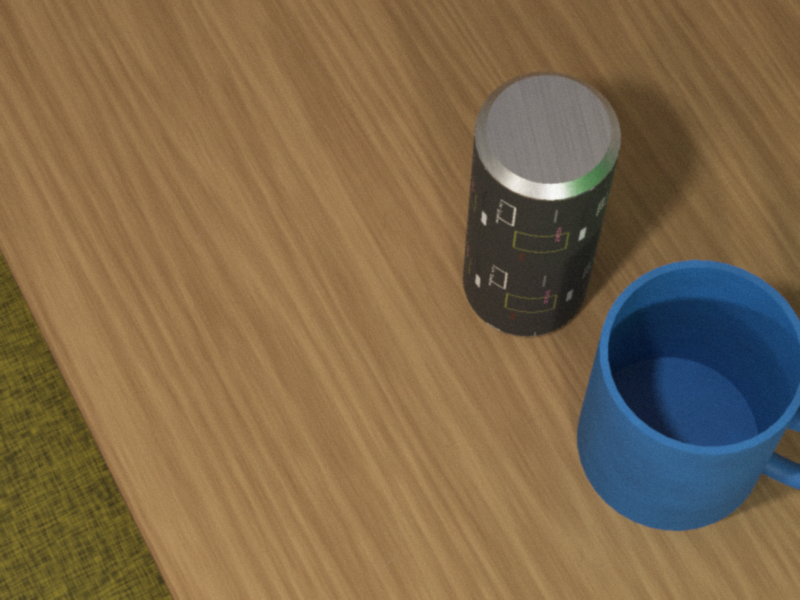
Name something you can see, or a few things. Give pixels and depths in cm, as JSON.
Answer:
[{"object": "can", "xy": [537, 200], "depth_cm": 67.0}]

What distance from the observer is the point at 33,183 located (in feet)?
2.681

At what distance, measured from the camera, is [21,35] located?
848mm

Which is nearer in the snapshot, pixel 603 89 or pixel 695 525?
pixel 695 525

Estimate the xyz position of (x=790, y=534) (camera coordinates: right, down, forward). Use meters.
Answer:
(0.157, 0.094, 0.754)

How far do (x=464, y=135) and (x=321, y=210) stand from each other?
0.073 m

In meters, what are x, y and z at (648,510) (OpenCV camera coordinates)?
(0.098, 0.083, 0.737)

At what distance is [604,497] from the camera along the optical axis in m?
0.756

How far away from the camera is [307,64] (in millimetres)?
842

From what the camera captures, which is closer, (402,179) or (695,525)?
(695,525)

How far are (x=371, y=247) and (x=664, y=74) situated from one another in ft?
0.514

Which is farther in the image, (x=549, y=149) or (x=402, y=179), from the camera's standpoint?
(x=402, y=179)

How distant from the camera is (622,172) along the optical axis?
820mm

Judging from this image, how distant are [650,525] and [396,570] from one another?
103 mm

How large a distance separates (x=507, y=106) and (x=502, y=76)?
16.3 cm

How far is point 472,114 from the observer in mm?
832

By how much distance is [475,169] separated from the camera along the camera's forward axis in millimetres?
691

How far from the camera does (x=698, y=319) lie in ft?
2.435
